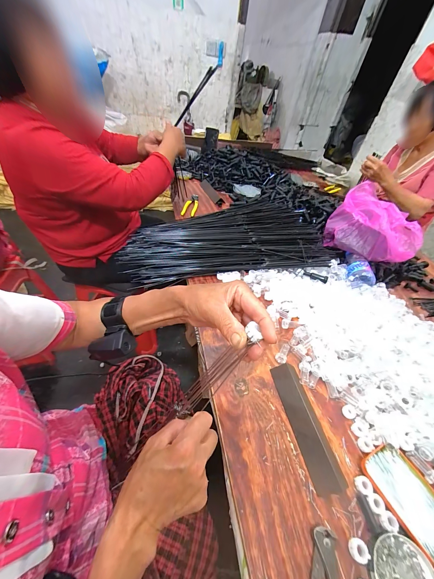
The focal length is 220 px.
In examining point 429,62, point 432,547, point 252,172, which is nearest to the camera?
point 432,547

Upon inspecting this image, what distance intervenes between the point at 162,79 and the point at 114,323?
2.414 m

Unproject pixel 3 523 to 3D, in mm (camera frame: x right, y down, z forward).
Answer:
(-171, 187, 180)

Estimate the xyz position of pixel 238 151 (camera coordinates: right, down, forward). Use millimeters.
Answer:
(107, -693, 1129)

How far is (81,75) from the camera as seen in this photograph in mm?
624

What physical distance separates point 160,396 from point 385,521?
1.394 feet

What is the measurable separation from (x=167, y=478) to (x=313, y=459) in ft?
0.797

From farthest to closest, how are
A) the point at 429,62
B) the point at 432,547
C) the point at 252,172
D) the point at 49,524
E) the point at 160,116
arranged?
1. the point at 160,116
2. the point at 429,62
3. the point at 252,172
4. the point at 432,547
5. the point at 49,524

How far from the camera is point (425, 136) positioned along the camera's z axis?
1.004 metres

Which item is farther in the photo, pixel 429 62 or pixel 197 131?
pixel 197 131

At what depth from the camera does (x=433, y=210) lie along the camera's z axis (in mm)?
1090

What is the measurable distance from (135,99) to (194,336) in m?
2.042

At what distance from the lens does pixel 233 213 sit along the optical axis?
80.0 cm

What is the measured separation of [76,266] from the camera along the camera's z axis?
0.792 metres

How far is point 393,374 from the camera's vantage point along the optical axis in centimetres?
44.6

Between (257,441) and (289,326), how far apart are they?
0.255 metres

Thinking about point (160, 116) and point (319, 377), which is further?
point (160, 116)

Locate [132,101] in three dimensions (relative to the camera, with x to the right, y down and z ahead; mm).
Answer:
(-706, -1576, 1885)

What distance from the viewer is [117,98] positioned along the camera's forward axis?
1.923 metres

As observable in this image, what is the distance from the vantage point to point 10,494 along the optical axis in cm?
19.1

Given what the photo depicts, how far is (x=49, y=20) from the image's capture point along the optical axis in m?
0.468

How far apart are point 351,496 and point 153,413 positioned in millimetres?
364

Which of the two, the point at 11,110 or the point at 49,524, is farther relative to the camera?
the point at 11,110
